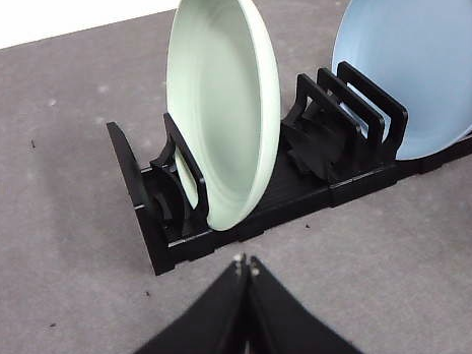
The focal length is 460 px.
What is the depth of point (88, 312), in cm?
36.0
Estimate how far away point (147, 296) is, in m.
0.367
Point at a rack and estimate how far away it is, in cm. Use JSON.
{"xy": [327, 165], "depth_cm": 42.4}
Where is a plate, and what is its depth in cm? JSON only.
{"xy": [431, 24], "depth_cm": 43.3}
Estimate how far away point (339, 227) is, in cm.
40.2
